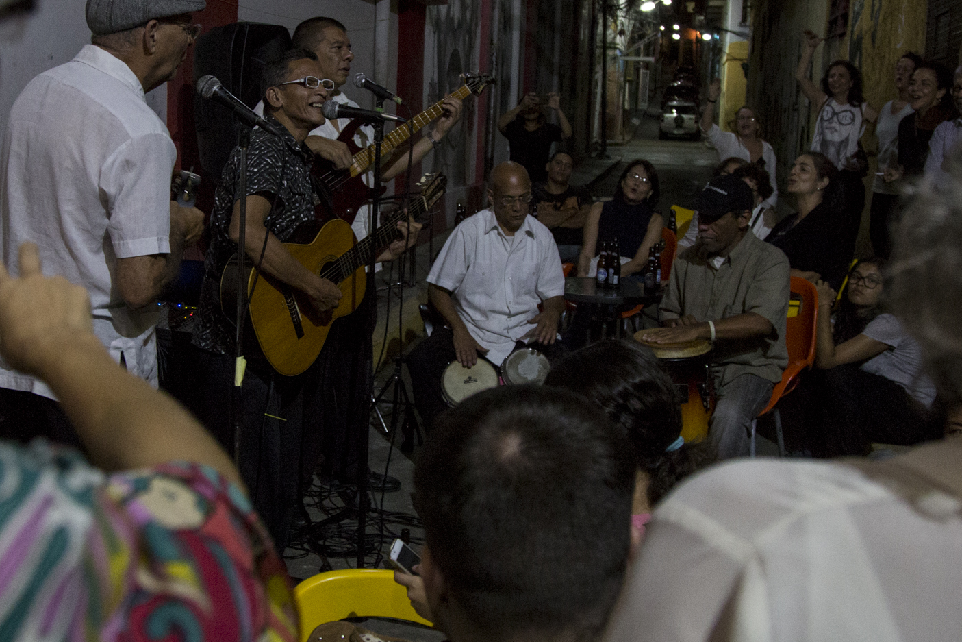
* **distance the microphone stand near <244, 249> to the acoustic guitar near <327, 263> (meters):** 1.0
* **estimated depth of the man playing acoustic guitar near <274, 262> (meters):** 4.1
* **width across the acoustic guitar near <327, 263> (meters):** 0.3
* **longest side of the man playing acoustic guitar near <274, 262> (meters):** 1.6
* **closest to lens, the acoustic guitar near <327, 263> or the microphone stand near <244, 249>:** microphone stand
